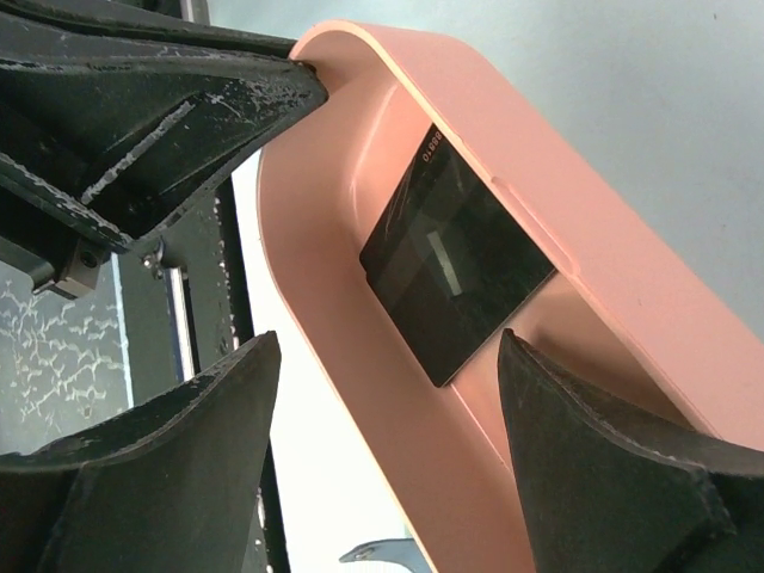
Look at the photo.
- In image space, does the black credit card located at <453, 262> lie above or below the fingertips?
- Above
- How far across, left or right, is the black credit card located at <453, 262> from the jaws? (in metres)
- Right: 0.021 m
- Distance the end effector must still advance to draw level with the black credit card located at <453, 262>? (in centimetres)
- 2.7 cm
